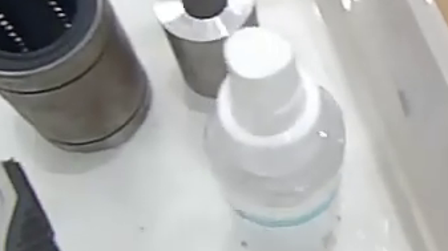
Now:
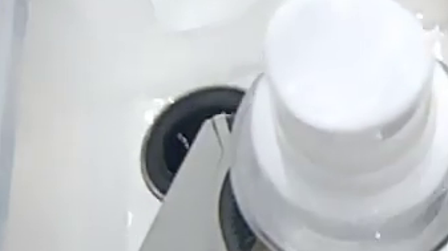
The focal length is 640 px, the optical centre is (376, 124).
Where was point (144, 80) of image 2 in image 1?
out of view
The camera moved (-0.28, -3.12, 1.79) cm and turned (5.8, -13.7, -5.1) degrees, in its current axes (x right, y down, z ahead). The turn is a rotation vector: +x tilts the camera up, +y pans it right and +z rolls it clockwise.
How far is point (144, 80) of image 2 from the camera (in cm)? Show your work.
Match in image 1: out of view, so can't triangulate
Depth by eye ≈ 32.0 cm
